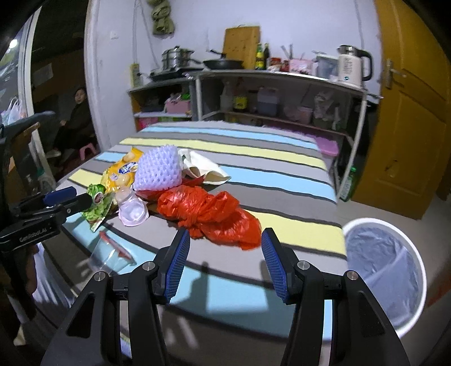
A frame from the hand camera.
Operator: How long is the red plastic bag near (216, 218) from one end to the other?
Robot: around 4.6 inches
